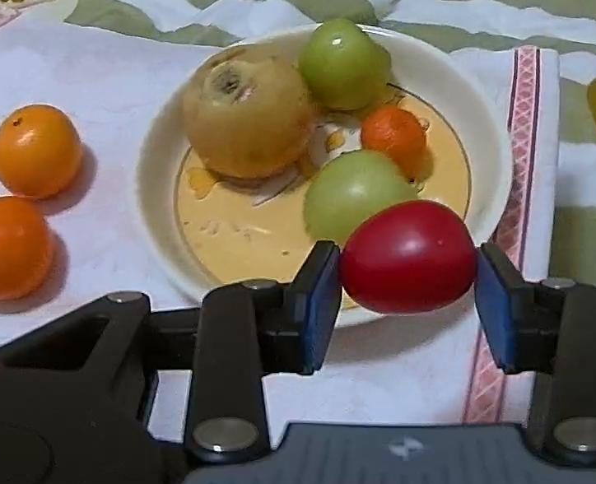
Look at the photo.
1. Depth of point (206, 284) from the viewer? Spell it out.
Twenty-nine centimetres.
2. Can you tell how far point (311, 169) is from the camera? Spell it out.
Thirty-four centimetres.
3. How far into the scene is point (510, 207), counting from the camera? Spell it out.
Thirty-one centimetres.
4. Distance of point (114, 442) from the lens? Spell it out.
Six centimetres.
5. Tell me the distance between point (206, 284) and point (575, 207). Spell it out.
Thirty-one centimetres.
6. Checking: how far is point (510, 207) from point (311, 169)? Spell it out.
Eleven centimetres.
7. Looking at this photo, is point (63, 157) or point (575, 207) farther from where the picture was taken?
Point (575, 207).
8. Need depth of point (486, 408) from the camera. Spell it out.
Twenty-six centimetres.
